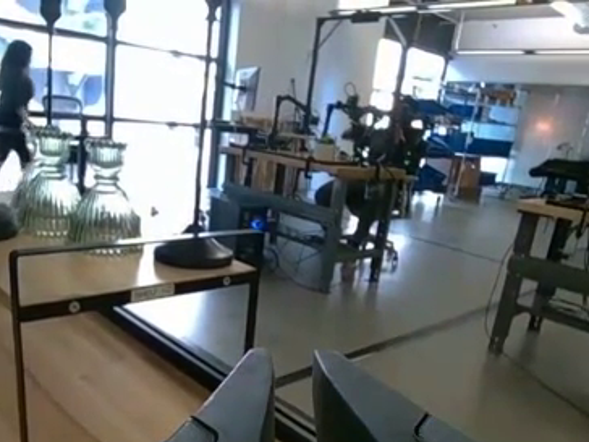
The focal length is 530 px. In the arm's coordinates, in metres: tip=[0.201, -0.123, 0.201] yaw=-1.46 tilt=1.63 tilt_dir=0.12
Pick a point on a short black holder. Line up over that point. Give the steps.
Short black holder: at (193, 253)
Going straight down, the gripper lands: below the image
Error right in the image ≈ -0.058 m
Error up in the image ≈ 0.322 m
Image right, in the arm's axes = (cos(yaw), sin(yaw)) = (cos(-1.46), sin(-1.46)) = (0.111, -0.994)
Image up, in the arm's axes = (-sin(yaw), cos(yaw)) = (0.994, 0.111)
Move = error right × image right + error up × image up = -0.058 × (0.111, -0.994) + 0.322 × (0.994, 0.111) = (0.314, 0.093) m
New position = tip + move = (0.201, -0.123) + (0.314, 0.093) = (0.515, -0.030) m
Distance to move = √(0.314² + 0.093²) = 0.327 m
Lined up before the move (within 0.02 m)? 0.327 ≥ 0.02, so no
